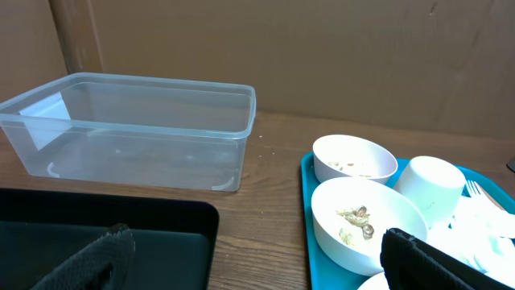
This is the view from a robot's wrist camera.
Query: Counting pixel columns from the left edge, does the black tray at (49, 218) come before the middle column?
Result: yes
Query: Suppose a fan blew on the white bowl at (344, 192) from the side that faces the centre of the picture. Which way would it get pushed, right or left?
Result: right
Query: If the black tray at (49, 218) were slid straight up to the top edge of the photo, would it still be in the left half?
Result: yes
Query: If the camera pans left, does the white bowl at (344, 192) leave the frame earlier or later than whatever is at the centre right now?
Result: earlier
